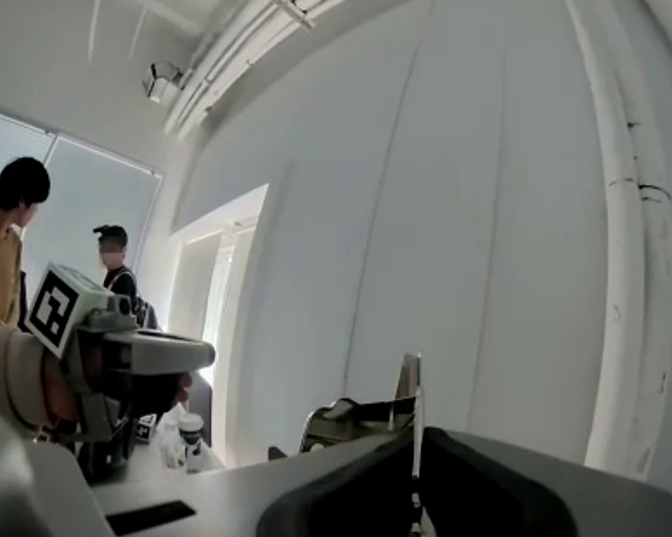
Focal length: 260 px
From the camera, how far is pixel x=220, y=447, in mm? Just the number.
944

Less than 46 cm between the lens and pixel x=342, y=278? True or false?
False.

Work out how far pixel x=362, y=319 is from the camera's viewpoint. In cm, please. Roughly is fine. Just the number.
59

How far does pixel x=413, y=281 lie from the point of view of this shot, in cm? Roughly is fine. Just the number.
52

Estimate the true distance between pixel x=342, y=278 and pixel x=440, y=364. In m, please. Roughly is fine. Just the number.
0.34

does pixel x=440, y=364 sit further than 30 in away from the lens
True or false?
False.

